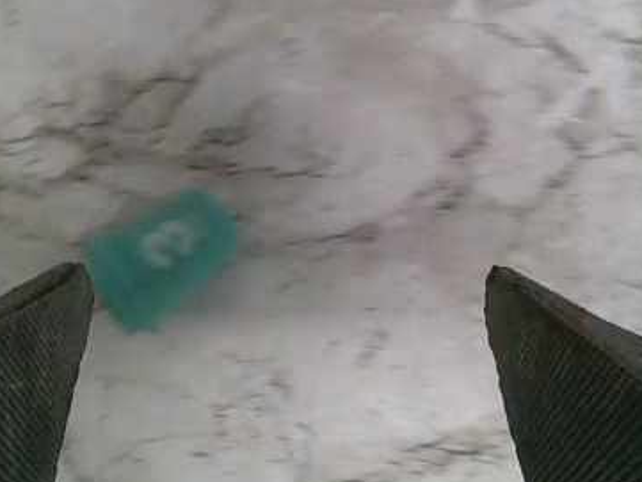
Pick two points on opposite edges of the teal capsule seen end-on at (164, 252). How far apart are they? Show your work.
Actual span: about 2.8 cm
Edges: (146, 214), (187, 299)
Span in the image = sqrt((187 - 146)^2 + (299 - 214)^2) = 94 px
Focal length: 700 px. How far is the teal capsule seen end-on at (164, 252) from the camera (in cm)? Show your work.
Distance from the camera = focal length * actual span / span in the image = 700 * 2.8 / 94 = 20.9 cm
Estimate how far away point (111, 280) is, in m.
0.198
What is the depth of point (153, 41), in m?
0.241
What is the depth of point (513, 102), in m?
0.248
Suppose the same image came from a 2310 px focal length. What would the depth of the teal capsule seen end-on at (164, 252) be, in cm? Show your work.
Distance from the camera = focal length * actual span / span in the image = 2310 * 2.8 / 94 = 68.8 cm
